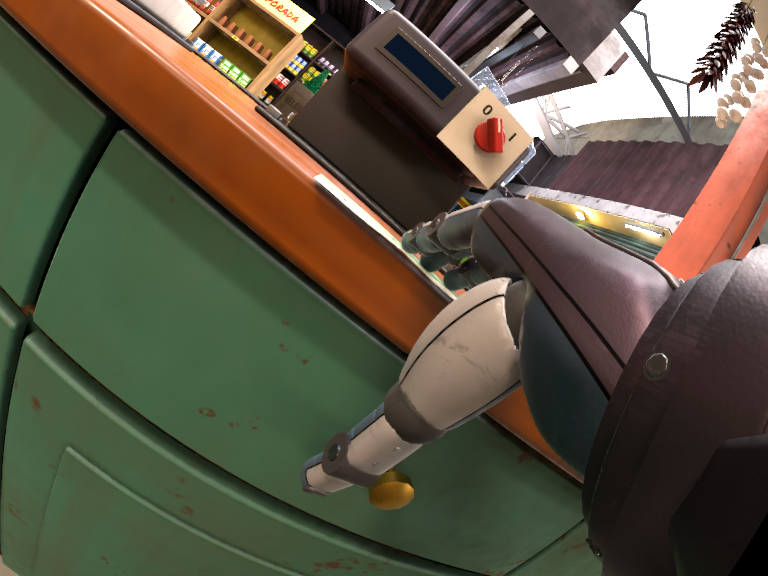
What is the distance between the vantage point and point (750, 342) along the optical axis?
0.083 ft

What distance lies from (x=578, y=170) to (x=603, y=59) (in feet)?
11.22

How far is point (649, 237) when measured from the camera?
3711 mm

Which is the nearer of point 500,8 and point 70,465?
point 70,465

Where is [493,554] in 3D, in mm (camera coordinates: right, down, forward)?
(99, 242, 272)

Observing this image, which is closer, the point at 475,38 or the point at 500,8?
the point at 500,8

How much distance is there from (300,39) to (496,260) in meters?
3.04

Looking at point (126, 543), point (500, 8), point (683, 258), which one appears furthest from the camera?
point (500, 8)

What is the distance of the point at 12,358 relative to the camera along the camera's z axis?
0.17m

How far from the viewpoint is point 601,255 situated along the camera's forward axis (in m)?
0.06

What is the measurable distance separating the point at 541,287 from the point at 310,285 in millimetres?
126

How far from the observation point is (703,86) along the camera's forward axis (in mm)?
807

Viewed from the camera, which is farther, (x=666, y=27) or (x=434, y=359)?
(x=666, y=27)

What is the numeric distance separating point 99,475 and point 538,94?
4561mm

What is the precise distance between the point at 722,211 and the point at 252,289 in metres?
1.38

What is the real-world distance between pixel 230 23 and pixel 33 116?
3.35 metres

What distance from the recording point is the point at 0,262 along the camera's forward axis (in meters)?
0.14

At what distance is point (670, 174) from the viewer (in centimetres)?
368.2

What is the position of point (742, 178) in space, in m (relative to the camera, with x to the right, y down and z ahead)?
(1.219, -0.372, 0.825)

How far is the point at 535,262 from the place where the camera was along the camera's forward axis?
0.07 meters

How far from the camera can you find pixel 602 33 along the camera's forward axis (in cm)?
246.8

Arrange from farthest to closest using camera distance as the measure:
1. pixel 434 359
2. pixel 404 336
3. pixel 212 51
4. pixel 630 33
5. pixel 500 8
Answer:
pixel 630 33 → pixel 500 8 → pixel 212 51 → pixel 404 336 → pixel 434 359

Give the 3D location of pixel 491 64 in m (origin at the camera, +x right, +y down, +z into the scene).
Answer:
(1.153, -2.397, 3.434)
